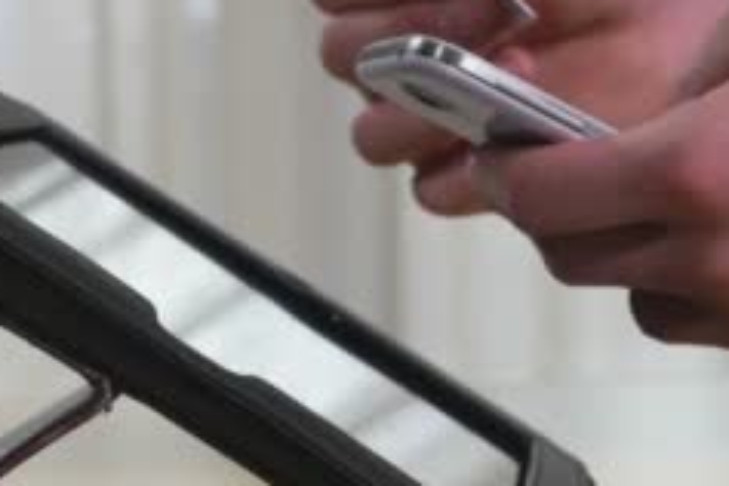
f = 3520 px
Query: Distance from camera to the silver smartphone: does it exceed 100 centimeters?
Result: No
Query: For my depth test, please say which of point (647, 41) and point (19, 309) is the farther object.
Result: Probably point (647, 41).
Query: The tablet screen is less than 110 centimeters from camera, true?
Result: Yes
Query: Estimate depth: the tablet. Round it.
Result: About 73 centimeters from the camera.
Query: How far is point (542, 29) from where the picture was taken? Round it.
Result: Close to 113 centimeters.
Query: Measure the tablet screen at (247, 327) to the tablet at (226, 352), straight line. Round it.
Result: That's roughly 5 centimeters.
